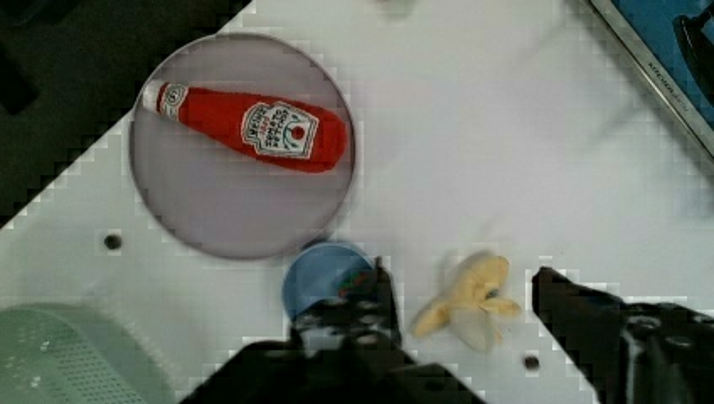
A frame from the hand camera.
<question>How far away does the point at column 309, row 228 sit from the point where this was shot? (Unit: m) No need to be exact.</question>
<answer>0.59 meters.</answer>
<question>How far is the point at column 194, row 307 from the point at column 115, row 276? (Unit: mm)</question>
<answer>94 millimeters.</answer>
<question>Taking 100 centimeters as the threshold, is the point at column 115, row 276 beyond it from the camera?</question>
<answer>No.</answer>
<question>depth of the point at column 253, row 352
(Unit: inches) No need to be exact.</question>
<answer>4 inches.</answer>
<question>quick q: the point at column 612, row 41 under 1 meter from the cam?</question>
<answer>Yes.</answer>
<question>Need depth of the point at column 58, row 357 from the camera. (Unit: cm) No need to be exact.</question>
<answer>55 centimeters.</answer>
